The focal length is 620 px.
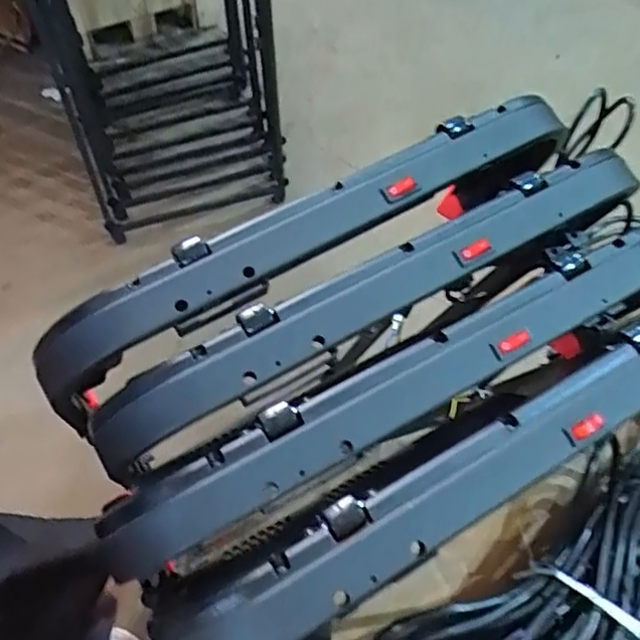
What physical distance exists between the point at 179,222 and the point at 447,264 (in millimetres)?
1267

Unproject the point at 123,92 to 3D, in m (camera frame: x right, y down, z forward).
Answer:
(-0.632, -0.733, 2.007)

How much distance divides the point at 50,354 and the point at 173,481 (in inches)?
5.68

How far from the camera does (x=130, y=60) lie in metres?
2.085

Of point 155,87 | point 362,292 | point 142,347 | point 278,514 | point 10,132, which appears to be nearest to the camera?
point 278,514

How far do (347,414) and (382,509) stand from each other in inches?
2.34

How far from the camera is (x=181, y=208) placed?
1.682 m

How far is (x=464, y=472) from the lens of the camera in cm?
36.2

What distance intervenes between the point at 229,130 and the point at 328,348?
1554 millimetres

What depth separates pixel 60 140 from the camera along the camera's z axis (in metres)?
1.726

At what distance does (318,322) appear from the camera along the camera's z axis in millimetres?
405

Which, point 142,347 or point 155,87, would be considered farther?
point 155,87

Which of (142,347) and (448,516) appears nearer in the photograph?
(448,516)

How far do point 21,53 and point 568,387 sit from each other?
216.2 cm

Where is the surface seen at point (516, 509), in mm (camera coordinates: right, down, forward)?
(149, 143, 472)

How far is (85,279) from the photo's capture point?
146.2cm

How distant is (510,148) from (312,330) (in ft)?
0.722

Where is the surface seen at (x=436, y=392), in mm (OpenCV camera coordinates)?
(72, 45, 389)

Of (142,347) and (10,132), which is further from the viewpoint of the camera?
(10,132)

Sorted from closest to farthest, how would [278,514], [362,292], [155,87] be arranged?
[278,514] → [362,292] → [155,87]

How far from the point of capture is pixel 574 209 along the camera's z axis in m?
0.456

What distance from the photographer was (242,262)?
42.7cm

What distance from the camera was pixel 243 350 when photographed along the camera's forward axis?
0.393 meters
